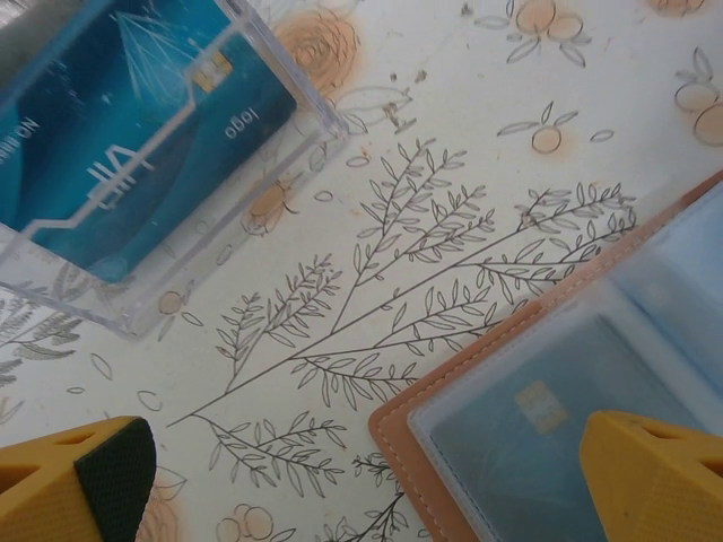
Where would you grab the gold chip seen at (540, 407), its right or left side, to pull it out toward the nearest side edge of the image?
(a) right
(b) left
a
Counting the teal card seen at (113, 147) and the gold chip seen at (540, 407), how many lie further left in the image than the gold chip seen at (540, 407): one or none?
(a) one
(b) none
a
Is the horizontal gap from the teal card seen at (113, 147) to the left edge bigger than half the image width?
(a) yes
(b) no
b
